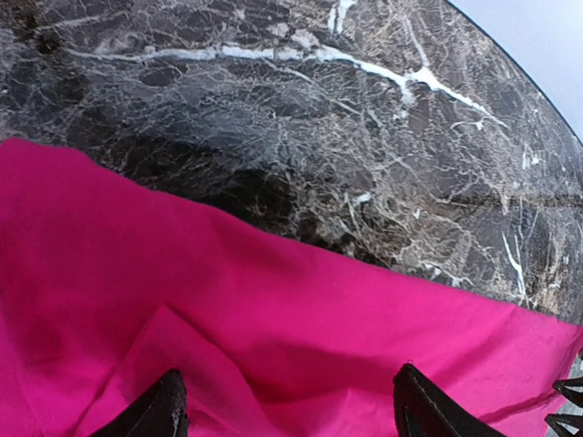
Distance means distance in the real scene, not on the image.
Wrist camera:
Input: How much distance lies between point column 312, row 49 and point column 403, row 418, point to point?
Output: approximately 6.3 inches
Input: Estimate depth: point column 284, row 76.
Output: approximately 5.2 inches
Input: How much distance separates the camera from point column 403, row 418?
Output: approximately 3.2 inches
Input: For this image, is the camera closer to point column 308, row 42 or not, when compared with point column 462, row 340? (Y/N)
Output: Y
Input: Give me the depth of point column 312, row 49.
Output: approximately 5.4 inches
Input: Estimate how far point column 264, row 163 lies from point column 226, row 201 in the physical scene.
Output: approximately 0.9 inches
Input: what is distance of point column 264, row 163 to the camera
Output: approximately 5.1 inches
